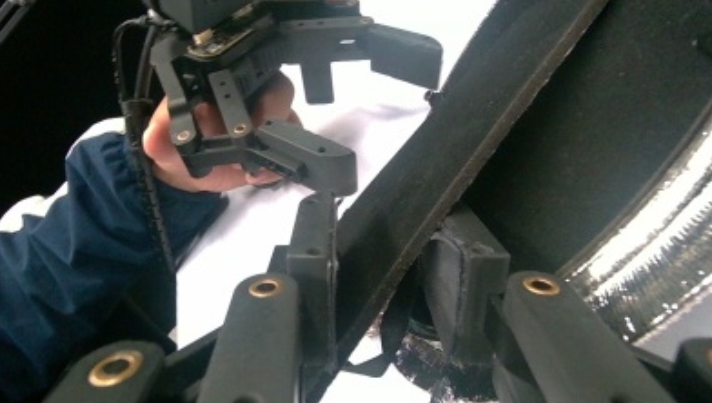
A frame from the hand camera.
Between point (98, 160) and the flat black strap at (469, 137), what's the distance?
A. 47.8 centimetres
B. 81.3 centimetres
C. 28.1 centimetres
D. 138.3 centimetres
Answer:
C
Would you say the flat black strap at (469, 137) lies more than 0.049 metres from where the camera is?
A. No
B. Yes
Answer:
B
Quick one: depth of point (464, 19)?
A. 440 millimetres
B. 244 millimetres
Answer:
B
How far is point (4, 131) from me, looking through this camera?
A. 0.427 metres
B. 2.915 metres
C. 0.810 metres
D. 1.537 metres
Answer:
C
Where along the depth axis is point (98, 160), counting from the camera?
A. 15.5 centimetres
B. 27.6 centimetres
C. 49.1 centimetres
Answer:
B
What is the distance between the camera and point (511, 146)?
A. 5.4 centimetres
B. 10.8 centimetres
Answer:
B
